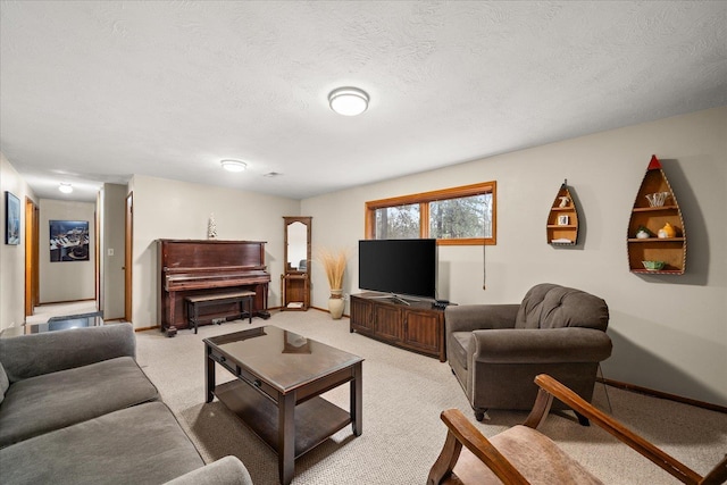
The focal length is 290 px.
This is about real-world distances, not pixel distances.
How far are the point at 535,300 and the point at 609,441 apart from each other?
1.08 m

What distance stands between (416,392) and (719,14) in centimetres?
295

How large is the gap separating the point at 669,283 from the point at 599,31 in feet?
7.16

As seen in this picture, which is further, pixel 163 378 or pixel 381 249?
pixel 381 249

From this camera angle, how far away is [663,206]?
7.91 ft

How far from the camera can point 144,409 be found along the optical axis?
1.50 metres

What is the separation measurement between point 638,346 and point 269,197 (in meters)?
5.82

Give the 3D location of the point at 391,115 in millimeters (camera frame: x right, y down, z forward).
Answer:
(230, -1052, 2439)

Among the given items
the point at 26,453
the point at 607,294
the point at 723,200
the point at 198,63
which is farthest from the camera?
the point at 607,294

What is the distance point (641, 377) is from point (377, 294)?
2.87 m

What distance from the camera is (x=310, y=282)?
6117 mm

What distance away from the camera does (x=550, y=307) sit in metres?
2.44

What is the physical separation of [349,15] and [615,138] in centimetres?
271

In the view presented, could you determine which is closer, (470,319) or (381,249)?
(470,319)

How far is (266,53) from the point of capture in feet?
5.50

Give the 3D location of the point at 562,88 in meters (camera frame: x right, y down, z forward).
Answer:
(1.37, -1.06, 2.02)

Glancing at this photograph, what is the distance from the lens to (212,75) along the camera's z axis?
1.89 metres

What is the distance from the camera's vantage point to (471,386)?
86.6 inches

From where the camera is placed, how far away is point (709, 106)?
7.45ft

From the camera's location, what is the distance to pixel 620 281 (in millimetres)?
2670

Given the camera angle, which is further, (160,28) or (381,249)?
(381,249)

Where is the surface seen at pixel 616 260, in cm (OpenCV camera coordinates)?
(230, 17, 269)

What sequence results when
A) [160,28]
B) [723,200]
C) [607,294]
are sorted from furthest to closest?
[607,294]
[723,200]
[160,28]
